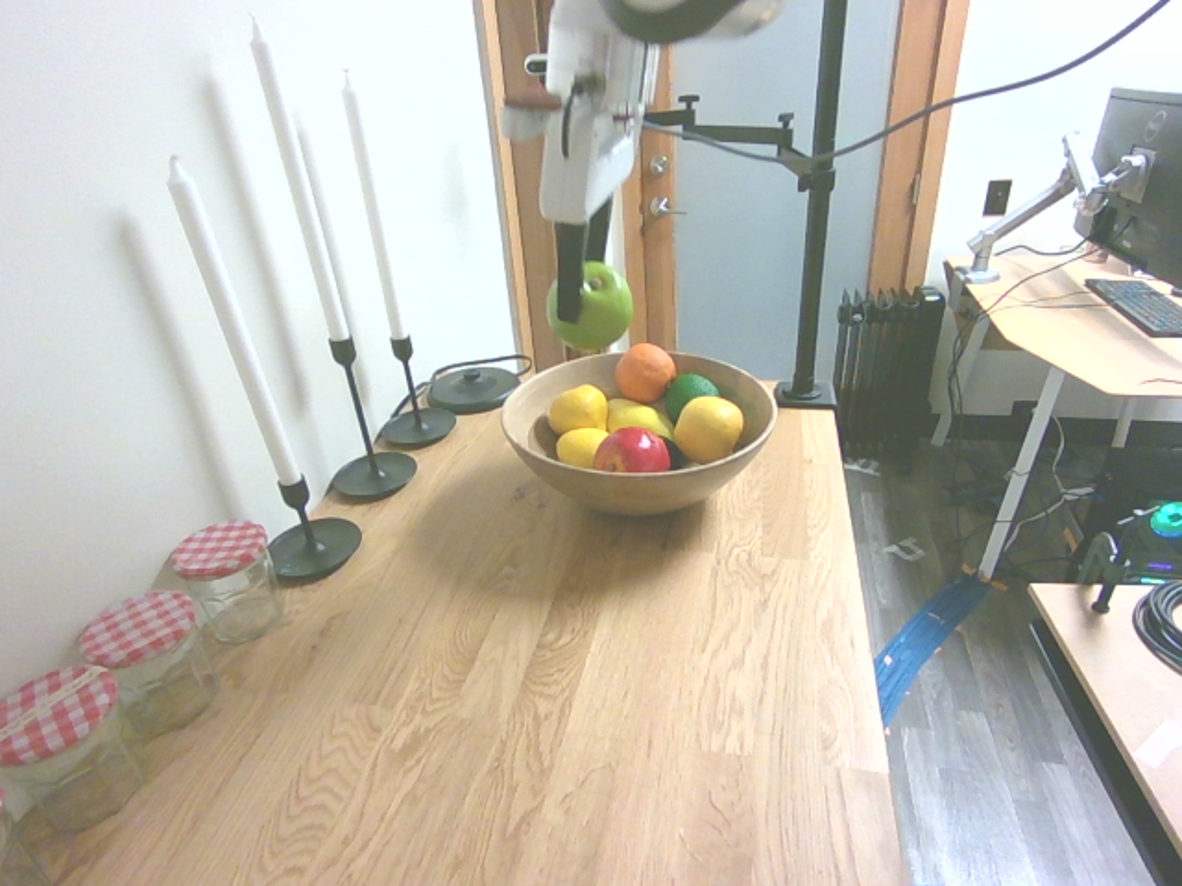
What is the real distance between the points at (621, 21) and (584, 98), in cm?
9.2
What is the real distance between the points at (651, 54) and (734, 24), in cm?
9.1
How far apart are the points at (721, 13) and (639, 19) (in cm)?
4.8
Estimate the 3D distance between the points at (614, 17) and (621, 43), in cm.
8.9
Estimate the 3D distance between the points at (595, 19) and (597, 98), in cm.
5.2
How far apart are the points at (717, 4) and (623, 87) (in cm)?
14.2
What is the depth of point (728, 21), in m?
0.460
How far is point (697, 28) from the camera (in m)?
0.432
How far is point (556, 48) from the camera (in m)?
0.550
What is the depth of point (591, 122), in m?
0.519
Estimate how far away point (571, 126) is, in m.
0.515
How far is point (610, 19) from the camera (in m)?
0.457
